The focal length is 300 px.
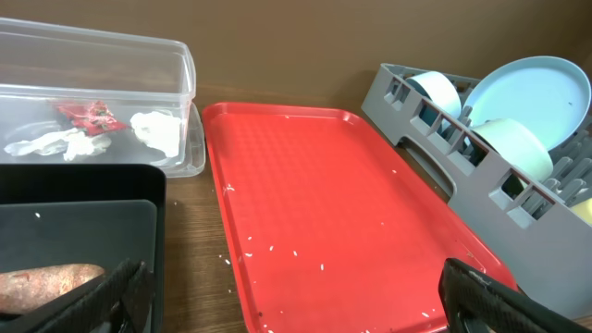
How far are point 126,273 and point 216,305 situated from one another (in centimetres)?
18.6

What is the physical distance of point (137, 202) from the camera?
309mm

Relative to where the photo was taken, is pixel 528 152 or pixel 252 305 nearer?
pixel 252 305

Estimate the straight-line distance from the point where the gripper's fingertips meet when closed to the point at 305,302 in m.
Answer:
0.19

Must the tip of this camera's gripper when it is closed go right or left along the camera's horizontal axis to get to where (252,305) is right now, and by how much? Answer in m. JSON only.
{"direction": "left", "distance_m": 0.036}

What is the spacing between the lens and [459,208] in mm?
422

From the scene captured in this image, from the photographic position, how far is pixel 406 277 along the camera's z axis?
310 mm

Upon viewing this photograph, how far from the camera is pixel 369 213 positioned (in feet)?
1.25

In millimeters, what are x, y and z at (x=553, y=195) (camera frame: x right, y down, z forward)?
(275, 30, 317)

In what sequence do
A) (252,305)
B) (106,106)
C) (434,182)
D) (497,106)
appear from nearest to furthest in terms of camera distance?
1. (252,305)
2. (106,106)
3. (434,182)
4. (497,106)

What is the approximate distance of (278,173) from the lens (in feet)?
1.32

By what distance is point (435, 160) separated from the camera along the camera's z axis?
1.524 ft

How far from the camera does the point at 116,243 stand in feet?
0.87

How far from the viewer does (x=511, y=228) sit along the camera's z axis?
355mm

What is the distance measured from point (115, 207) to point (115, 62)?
231 millimetres

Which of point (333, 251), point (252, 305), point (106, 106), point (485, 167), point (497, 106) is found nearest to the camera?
point (252, 305)

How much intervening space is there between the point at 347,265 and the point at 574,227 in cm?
23.1

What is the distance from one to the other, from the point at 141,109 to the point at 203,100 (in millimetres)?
174

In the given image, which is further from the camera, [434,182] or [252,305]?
[434,182]

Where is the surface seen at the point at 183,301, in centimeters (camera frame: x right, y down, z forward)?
(-9.2, 10.9, 24.3)

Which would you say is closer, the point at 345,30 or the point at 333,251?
the point at 333,251

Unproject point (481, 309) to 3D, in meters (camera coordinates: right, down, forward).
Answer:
(0.046, 0.035, 0.074)

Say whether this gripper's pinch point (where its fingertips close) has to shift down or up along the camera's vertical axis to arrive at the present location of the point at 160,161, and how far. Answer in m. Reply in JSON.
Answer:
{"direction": "up", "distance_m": 0.041}

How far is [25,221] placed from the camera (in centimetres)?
26.4

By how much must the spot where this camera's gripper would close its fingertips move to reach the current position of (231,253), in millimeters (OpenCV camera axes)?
(-57, 44, 175)

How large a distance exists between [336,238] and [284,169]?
0.12 metres

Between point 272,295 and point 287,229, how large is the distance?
79mm
